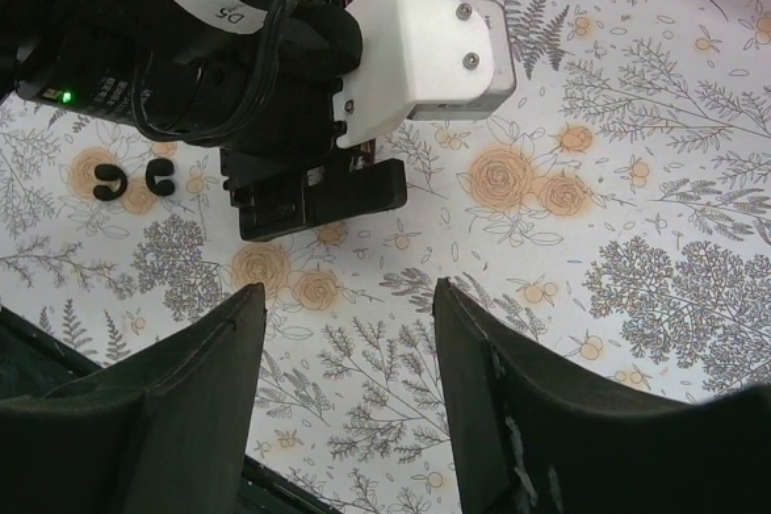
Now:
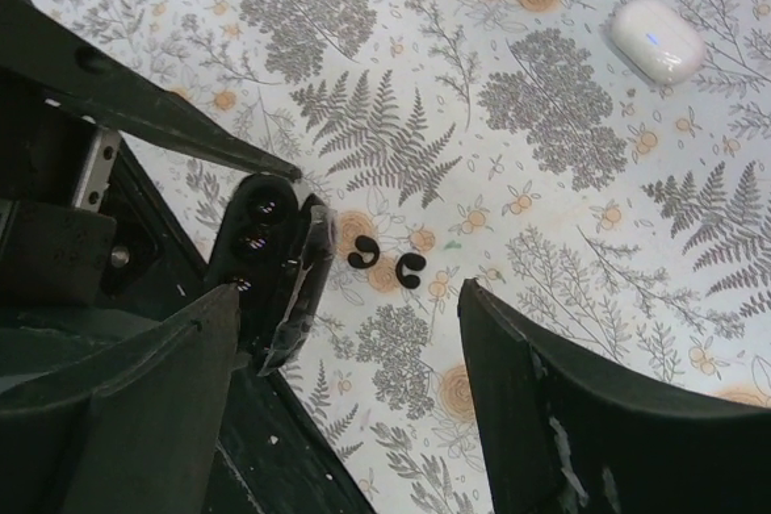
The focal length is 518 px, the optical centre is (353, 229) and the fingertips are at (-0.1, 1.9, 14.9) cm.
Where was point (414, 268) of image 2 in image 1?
[165, 173]
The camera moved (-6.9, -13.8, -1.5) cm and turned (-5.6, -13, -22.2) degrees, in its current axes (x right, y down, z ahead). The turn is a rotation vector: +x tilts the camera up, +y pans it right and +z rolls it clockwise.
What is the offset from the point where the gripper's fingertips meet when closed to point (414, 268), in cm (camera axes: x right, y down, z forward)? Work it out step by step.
In image 1: (165, 173)
Lens distortion: small
Without the rotation = (165, 173) rotated by (5.6, 13, 22.2) degrees = (328, 83)
Disparity in y = 83 − 268 = -185 px
Pixels from centre = 83 − 229 = -146 px
Depth = (focal length × move down − pixels from centre × move ahead) / disparity = (518 × (-13.8) − (-146) × (-1.5)) / (-185) = (-7148.4 − 219) / (-185) = -7367.4 / (-185) = 39.8 cm
Right of the camera = (x − centre x) × depth / focal length = (414 − 353) × 39.8 / 518 = 4.7 cm
Down from the camera = (y − centre y) × depth / focal length = (268 − 229) × 39.8 / 518 = 3.0 cm
From the fingertips = (right, down, depth) − fingertips = (4.7, 3.0, 39.8) − (-0.1, 1.9, 14.9) = (4.8, 1.1, 24.9) cm
Would closing now pinch that exact spot? no
